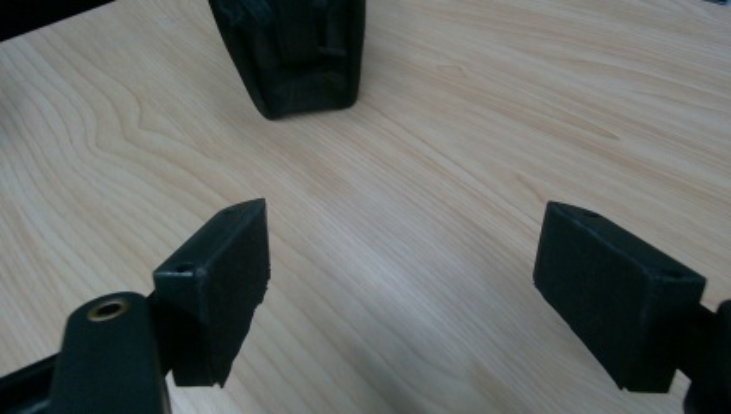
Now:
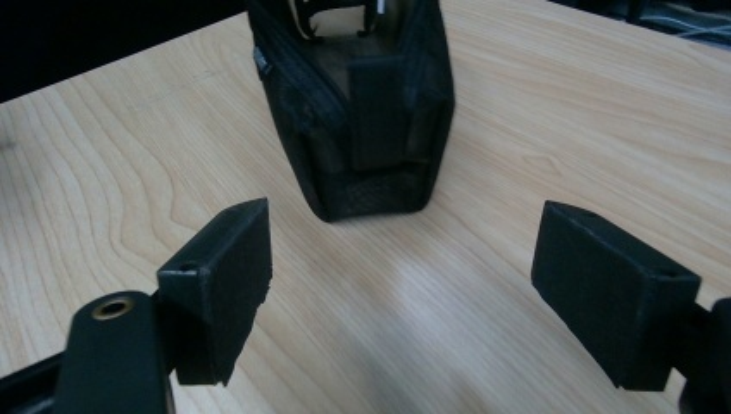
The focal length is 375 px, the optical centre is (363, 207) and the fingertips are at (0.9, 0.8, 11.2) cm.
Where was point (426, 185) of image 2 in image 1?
[351, 83]
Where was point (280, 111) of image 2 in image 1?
[219, 15]
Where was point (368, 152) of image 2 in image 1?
[292, 42]
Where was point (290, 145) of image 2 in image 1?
[231, 43]
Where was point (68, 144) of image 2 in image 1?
[41, 80]
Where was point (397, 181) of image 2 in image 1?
[325, 79]
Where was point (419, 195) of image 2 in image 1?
[346, 92]
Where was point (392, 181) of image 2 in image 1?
[320, 79]
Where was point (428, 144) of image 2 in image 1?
[344, 36]
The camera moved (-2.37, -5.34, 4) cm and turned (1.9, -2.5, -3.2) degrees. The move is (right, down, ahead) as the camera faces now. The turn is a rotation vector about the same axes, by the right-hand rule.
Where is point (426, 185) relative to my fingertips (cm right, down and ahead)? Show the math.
In image 1: (351, 83)
Lens distortion: small
Without the rotation = (351, 83) rotated by (-1.9, 2.5, 3.2) degrees = (374, 97)
Disparity in y = 97 − 185 = -88 px
Pixels from centre = 97 − 207 = -110 px
Depth = (focal length × move down − pixels from centre × move ahead) / disparity = (375 × (-5.34) − (-110) × 4) / (-88) = (-2002.5 − (-440)) / (-88) = -1562.5 / (-88) = 17.8 cm
Right of the camera = (x − centre x) × depth / focal length = (426 − 363) × 17.8 / 375 = 3.0 cm
Down from the camera = (y − centre y) × depth / focal length = (185 − 207) × 17.8 / 375 = -1.0 cm
Offset = (right, down, depth) − fingertips = (3.0, -1.0, 17.8) − (0.9, 0.8, 11.2) = (2.1, -1.8, 6.6) cm
Would closing now pinch that exact spot? no
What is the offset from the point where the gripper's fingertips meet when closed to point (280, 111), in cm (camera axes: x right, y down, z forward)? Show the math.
In image 1: (219, 15)
Lens distortion: small
Without the rotation = (219, 15) rotated by (-1.9, 2.5, 3.2) degrees = (250, 26)
Disparity in y = 26 − 111 = -85 px
Pixels from centre = 26 − 207 = -181 px
Depth = (focal length × move down − pixels from centre × move ahead) / disparity = (375 × (-5.34) − (-181) × 4) / (-85) = (-2002.5 − (-724)) / (-85) = -1278.5 / (-85) = 15.0 cm
Right of the camera = (x − centre x) × depth / focal length = (280 − 363) × 15.0 / 375 = -3.3 cm
Down from the camera = (y − centre y) × depth / focal length = (111 − 207) × 15.0 / 375 = -3.8 cm
Offset = (right, down, depth) − fingertips = (-3.3, -3.8, 15.0) − (0.9, 0.8, 11.2) = (-4.2, -4.6, 3.8) cm
Would closing now pinch that exact spot? no
